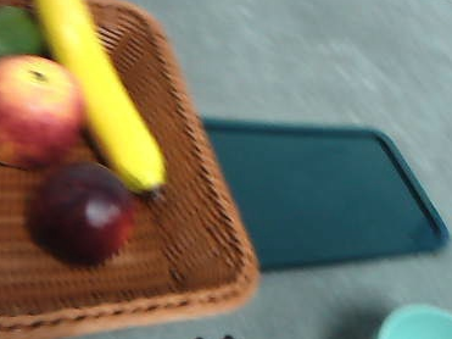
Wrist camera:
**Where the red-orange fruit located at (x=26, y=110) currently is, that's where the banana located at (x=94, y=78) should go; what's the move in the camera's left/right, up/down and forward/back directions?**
2.9 cm to the left, then 3.5 cm down, then 6.1 cm back

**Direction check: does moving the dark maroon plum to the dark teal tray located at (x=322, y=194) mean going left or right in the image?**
right

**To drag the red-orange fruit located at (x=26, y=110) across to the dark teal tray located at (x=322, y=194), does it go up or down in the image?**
down

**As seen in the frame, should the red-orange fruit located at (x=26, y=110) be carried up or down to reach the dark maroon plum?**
down

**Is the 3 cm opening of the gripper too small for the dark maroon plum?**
yes

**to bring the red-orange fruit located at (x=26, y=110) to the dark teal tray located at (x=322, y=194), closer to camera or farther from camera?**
farther

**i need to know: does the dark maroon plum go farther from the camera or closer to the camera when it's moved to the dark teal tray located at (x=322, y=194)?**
farther

